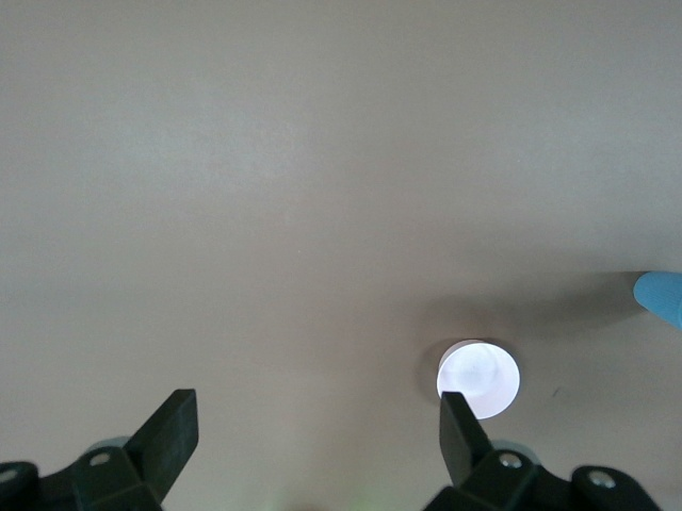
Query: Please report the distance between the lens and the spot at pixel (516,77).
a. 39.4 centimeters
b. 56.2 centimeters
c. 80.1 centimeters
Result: b
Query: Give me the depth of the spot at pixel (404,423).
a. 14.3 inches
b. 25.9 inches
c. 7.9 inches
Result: b
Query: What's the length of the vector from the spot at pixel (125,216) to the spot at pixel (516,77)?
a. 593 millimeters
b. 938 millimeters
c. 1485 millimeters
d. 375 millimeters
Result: a
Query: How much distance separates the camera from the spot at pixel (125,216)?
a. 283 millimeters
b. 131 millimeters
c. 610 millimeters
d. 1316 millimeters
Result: c
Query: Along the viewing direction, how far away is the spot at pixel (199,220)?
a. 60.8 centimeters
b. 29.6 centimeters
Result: a
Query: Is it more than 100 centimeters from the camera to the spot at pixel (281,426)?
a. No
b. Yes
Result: a
